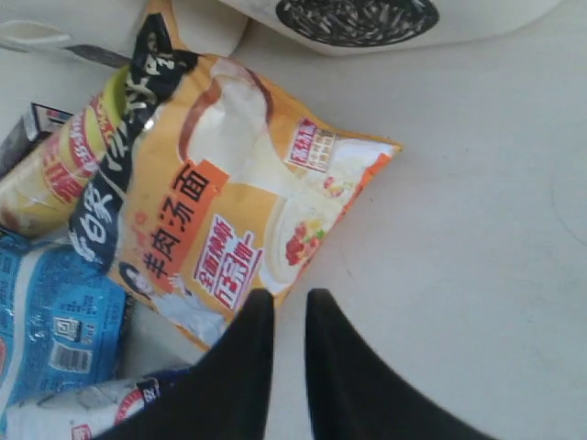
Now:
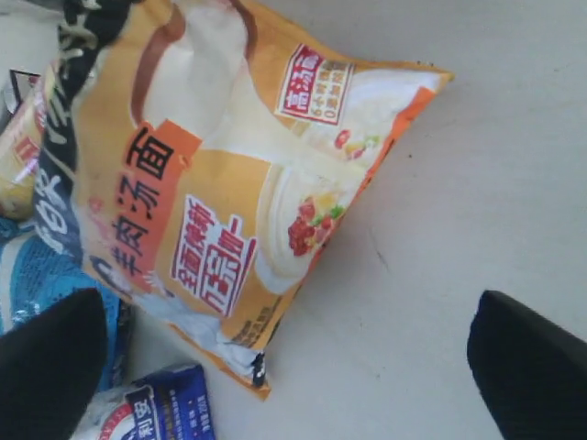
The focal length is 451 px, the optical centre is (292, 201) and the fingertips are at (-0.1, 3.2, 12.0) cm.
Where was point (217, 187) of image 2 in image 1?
[238, 210]
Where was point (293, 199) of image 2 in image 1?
[292, 222]
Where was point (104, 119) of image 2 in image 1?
[158, 155]
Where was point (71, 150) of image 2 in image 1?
[125, 176]
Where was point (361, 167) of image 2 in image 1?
[340, 203]
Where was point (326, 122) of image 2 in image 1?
[318, 170]
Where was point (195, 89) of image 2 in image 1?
[226, 139]
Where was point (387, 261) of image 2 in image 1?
[353, 275]
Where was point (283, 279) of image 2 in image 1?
[279, 282]
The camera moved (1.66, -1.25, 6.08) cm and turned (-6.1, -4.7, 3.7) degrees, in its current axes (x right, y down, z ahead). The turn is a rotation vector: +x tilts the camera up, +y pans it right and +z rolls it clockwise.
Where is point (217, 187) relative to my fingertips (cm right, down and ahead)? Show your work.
In image 1: (238, 210)
Lens distortion: small
With the camera's turn undone = (238, 210) rotated by (6.1, 4.7, -3.7) degrees = (274, 164)
Shift in x = 274 − 217 = 57 px
Pixels from centre = 274 − 292 = -18 px
Depth = (focal length × move right − pixels from centre × move ahead) ÷ shift = (451 × 1.66 − (-18) × 6.08) ÷ 57 = (748.66 − (-109.44)) ÷ 57 = 858.1 ÷ 57 = 15.1 cm
Right of the camera = (x − centre x) × depth ÷ focal length = (217 − 292) × 15.1 ÷ 451 = -2.5 cm
Down from the camera = (y − centre y) × depth ÷ focal length = (187 − 201) × 15.1 ÷ 451 = -0.5 cm
From the fingertips = (right, down, depth) − fingertips = (-2.5, -0.5, 15.1) − (-0.1, 3.2, 12.0) = (-2.4, -3.7, 3.1) cm
Would closing now pinch that exact spot? no
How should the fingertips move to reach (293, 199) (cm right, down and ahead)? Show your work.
In image 1: (292, 222)
Lens distortion: small
With the camera's turn undone = (292, 222) rotated by (6.1, 4.7, -3.7) degrees = (329, 173)
Shift in x = 329 − 293 = 36 px
Pixels from centre = 329 − 292 = 37 px
Depth = (focal length × move right − pixels from centre × move ahead) ÷ shift = (451 × 1.66 − 37 × 6.08) ÷ 36 = (748.66 − 224.96) ÷ 36 = 523.7 ÷ 36 = 14.5 cm
Right of the camera = (x − centre x) × depth ÷ focal length = (293 − 292) × 14.5 ÷ 451 = 0.0 cm
Down from the camera = (y − centre y) × depth ÷ focal length = (199 − 201) × 14.5 ÷ 451 = -0.1 cm
From the fingertips = (right, down, depth) − fingertips = (0.0, -0.1, 14.5) − (-0.1, 3.2, 12.0) = (0.1, -3.3, 2.5) cm
Would closing now pinch that exact spot? no
